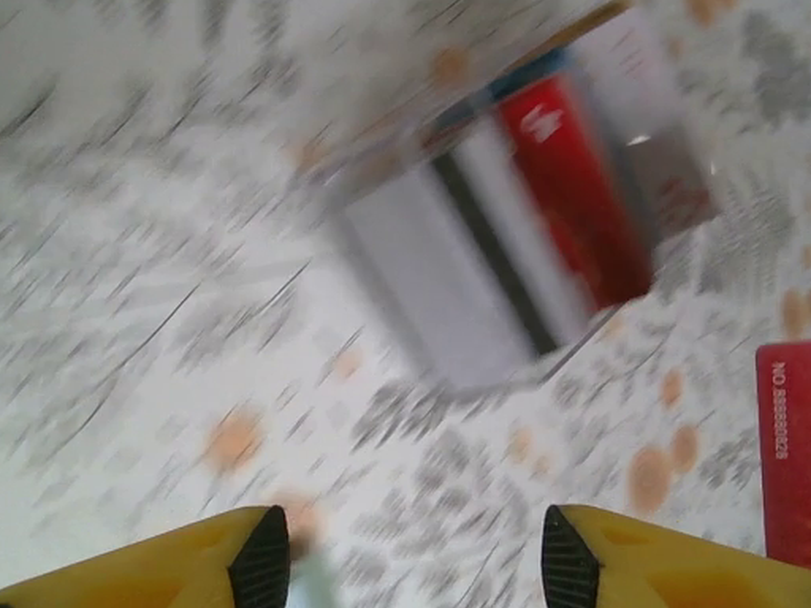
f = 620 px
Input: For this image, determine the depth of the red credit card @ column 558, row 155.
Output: 21.2 cm
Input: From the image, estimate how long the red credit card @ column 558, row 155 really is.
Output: 8.8 cm
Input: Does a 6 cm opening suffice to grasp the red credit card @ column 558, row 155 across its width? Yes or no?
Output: yes
